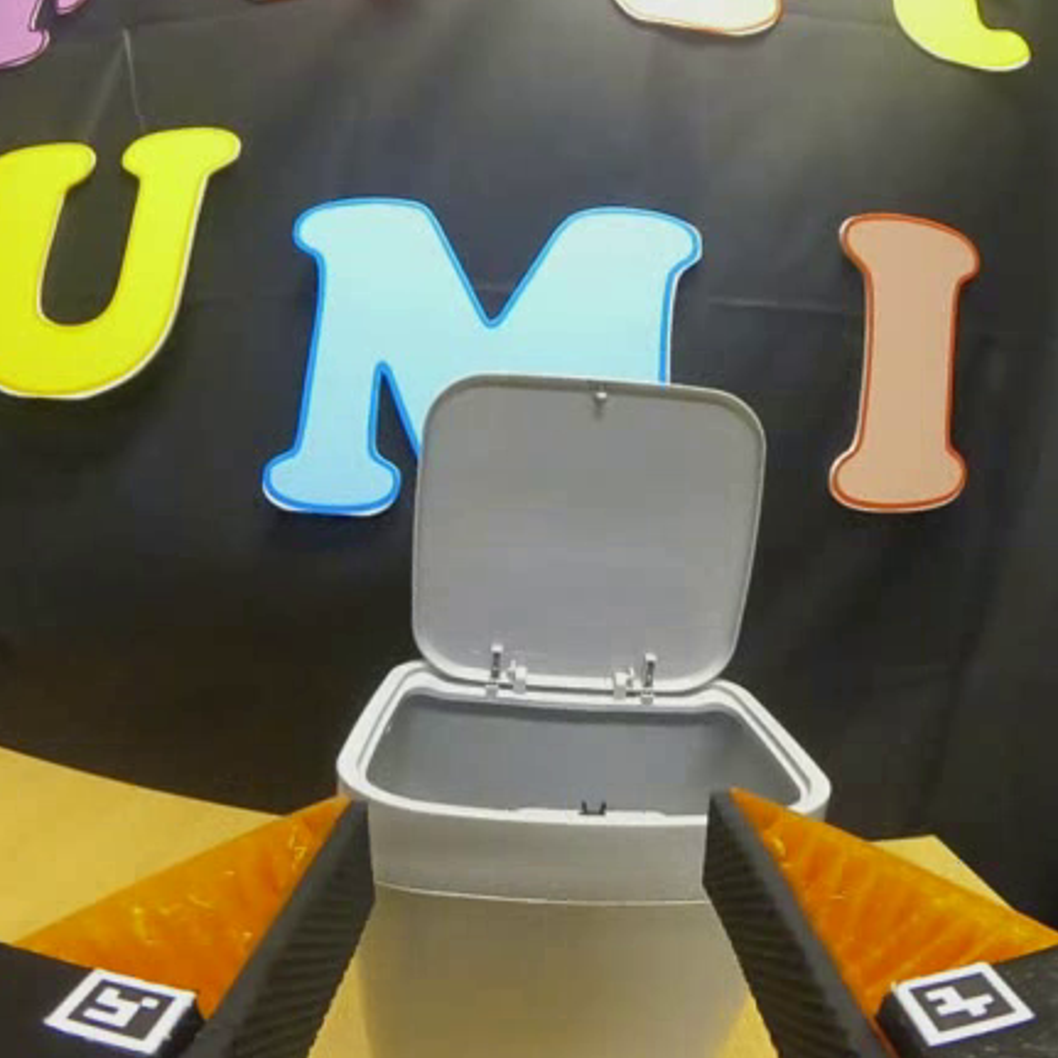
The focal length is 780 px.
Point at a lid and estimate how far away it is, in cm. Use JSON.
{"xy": [587, 477], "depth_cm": 42.2}
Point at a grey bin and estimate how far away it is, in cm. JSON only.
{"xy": [543, 747], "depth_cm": 44.1}
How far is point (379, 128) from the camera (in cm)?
64.2
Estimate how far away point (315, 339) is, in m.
0.626
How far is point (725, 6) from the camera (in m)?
0.644
